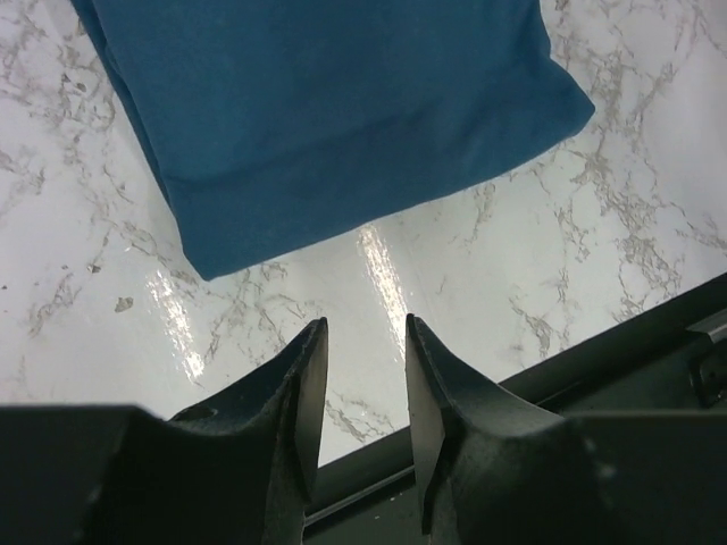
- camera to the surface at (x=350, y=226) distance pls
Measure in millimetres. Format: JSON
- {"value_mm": 252}
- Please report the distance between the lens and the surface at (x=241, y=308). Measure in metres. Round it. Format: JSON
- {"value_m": 0.26}
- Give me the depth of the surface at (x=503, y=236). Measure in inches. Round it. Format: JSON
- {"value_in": 12}
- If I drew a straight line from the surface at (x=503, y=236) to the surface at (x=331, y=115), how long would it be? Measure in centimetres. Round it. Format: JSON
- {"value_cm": 14}
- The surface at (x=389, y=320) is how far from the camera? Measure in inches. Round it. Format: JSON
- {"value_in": 11}
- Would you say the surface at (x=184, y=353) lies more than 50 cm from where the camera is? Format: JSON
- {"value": false}
